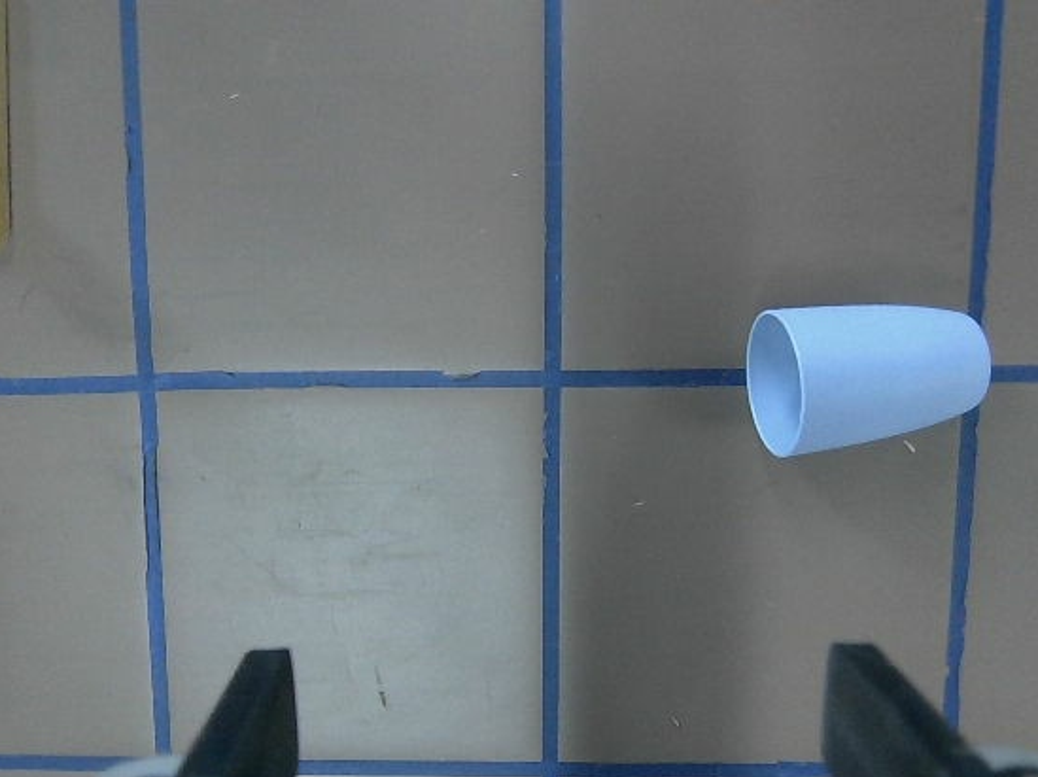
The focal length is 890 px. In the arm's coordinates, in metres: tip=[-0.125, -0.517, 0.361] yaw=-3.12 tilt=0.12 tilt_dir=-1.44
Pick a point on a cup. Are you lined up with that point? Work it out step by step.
Cup: pixel (840, 377)
Going straight down, the gripper lands at: (538, 460)
Gap right in the image ~ 0.147 m
Gap up in the image ~ 0.047 m
Image right, in the arm's axes = (cos(yaw), sin(yaw)) = (cos(-3.12), sin(-3.12)) = (-1.000, -0.022)
Image up, in the arm's axes = (-sin(yaw), cos(yaw)) = (0.022, -1.000)
Move = gap right * image right + gap up * image up = 0.147 * (-1.000, -0.022) + 0.047 * (0.022, -1.000) = (-0.146, -0.050) m
New position = tip + move = (-0.125, -0.517) + (-0.146, -0.050) = (-0.271, -0.567) m
Distance to move = sqrt((-0.146)**2 + (-0.050)**2) = 0.154 m
Lined up (within 0.02 m)? 0.154 >= 0.02, so no
